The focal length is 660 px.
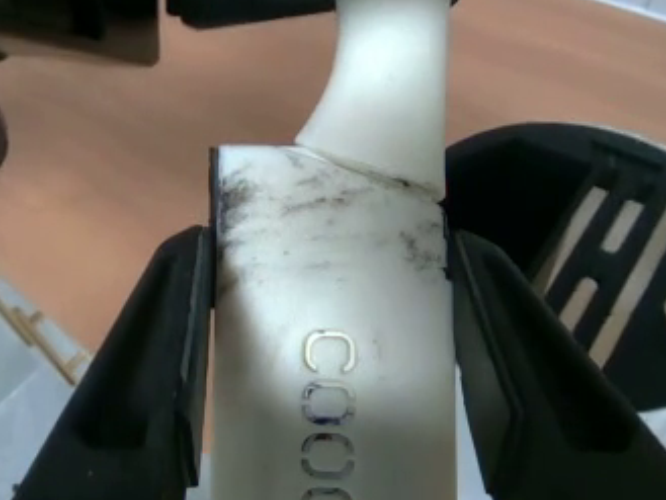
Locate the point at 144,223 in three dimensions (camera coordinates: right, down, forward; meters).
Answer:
(-0.163, -0.023, 0.556)

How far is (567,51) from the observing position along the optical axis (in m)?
0.654

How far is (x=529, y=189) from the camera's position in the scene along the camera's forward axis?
11.45 inches

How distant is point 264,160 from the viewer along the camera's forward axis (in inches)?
4.87

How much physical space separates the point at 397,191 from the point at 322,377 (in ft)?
0.119

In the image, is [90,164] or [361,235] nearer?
[361,235]

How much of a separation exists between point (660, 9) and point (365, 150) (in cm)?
63.5

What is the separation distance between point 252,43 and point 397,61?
62.3cm

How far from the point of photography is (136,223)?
55.7 centimetres

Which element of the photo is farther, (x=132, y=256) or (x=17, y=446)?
(x=17, y=446)

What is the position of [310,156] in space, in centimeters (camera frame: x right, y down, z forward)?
(-0.5, -1.7, 12.3)

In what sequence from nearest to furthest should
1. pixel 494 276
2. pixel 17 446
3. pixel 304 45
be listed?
pixel 494 276 → pixel 304 45 → pixel 17 446

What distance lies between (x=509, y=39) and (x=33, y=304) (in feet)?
1.666

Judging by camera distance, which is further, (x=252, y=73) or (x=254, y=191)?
(x=252, y=73)

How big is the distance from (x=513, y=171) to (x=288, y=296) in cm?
20.1

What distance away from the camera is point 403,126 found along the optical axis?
124mm

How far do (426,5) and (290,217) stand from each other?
5.1cm

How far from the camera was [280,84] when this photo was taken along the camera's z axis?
0.666m

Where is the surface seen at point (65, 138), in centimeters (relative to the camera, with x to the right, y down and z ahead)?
(-26.7, -11.1, 63.7)

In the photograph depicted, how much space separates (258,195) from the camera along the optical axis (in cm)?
12.2

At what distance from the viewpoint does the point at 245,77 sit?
67.8 cm

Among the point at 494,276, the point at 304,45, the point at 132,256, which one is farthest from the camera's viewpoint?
the point at 304,45

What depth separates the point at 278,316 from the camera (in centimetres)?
11.5
